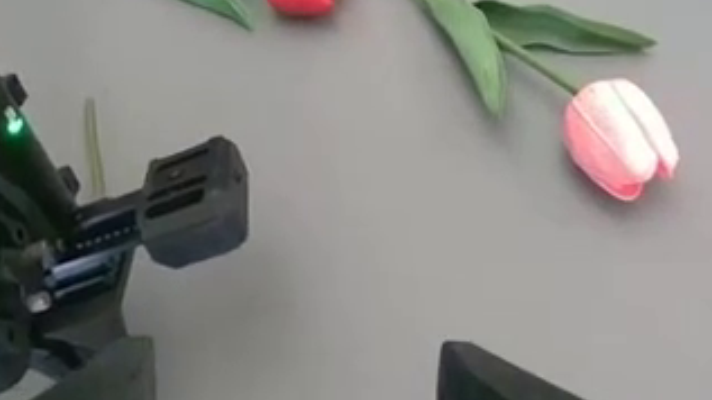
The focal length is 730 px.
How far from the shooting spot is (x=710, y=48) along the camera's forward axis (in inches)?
12.62

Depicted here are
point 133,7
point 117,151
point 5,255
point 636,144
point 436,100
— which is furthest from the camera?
point 133,7

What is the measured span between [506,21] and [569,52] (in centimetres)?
3.2

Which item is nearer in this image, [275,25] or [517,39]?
[517,39]

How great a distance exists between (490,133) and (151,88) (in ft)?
0.625

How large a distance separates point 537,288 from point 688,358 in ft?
0.176

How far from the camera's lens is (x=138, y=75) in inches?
16.17

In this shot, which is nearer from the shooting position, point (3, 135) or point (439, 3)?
point (3, 135)

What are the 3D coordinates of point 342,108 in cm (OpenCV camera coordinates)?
(-0.8, -4.3, 35.7)

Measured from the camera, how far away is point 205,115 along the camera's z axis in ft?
1.246

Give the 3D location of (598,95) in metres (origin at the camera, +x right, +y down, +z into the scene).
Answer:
(0.089, -0.039, 0.293)

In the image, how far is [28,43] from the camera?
18.01 inches

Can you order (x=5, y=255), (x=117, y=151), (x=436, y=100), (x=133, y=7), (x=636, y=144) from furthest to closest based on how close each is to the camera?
(x=133, y=7)
(x=117, y=151)
(x=436, y=100)
(x=636, y=144)
(x=5, y=255)

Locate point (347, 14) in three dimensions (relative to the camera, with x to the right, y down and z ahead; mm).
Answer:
(-7, -96, 386)

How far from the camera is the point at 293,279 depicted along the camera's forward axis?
0.317m

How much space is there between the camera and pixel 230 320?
31.4cm

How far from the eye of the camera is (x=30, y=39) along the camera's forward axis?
459 mm

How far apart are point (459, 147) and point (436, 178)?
0.057 feet

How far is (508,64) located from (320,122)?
0.291 feet

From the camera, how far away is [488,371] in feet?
0.317

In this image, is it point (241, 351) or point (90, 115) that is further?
point (90, 115)

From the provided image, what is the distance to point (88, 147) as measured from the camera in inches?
15.47

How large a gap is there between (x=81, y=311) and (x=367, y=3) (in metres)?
0.223
